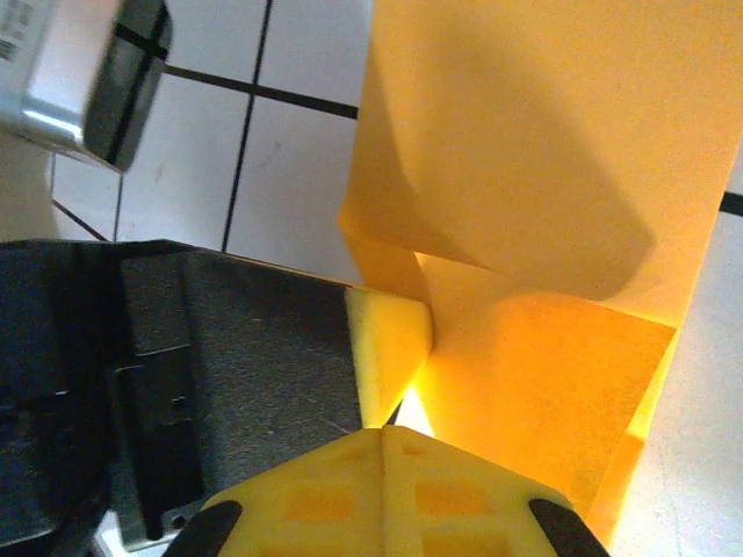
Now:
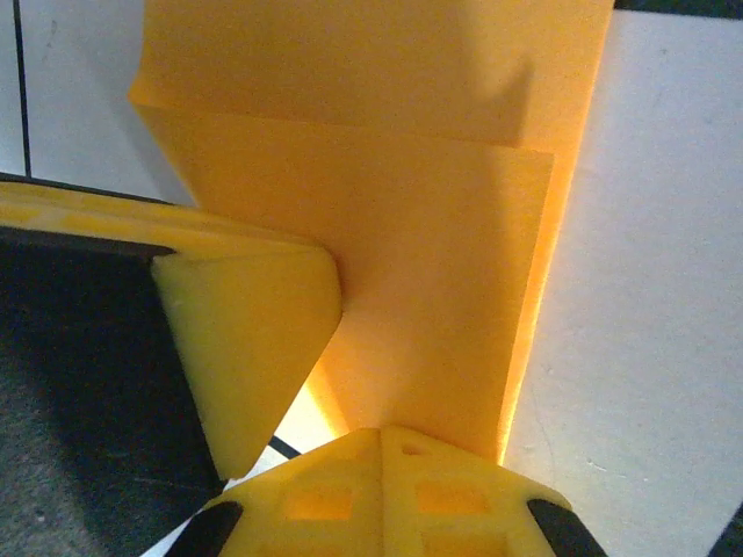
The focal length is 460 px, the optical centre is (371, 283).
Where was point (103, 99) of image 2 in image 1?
[310, 202]
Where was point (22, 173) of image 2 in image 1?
[218, 243]
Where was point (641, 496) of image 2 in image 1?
out of view
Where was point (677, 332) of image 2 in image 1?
out of view
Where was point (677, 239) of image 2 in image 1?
out of view
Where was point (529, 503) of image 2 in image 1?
on the gripper
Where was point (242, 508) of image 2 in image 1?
on the gripper
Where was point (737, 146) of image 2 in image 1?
out of view
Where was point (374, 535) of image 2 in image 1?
on the gripper
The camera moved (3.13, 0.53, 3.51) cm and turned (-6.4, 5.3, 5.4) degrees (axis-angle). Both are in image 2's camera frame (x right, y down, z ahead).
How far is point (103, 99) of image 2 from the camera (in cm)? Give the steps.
Same point in image 1: (310, 202)
Lens distortion: small
With the camera's turn undone = (310, 202) rotated by (6.4, -5.3, -5.4) degrees = (254, 154)
Disparity in x = 254 - 103 = 151 px
Pixels from centre = 254 - 371 = -117 px
Depth = (focal length · move right - pixels from centre · move ahead) / disparity = (460 · 3.13 - (-117) · 3.51) / 151 = (1439.8 - (-410.67)) / 151 = 1850.47 / 151 = 12.3 cm
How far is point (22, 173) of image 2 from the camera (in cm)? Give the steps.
Same point in image 1: (218, 243)
Lens distortion: small
With the camera's turn undone = (218, 243) rotated by (6.4, -5.3, -5.4) degrees = (161, 206)
Disparity in x = 161 - 22 = 139 px
Pixels from centre = 161 - 371 = -210 px
Depth = (focal length · move right - pixels from centre · move ahead) / disparity = (460 · 3.13 - (-210) · 3.51) / 139 = (1439.8 - (-737.1)) / 139 = 2176.9 / 139 = 15.7 cm
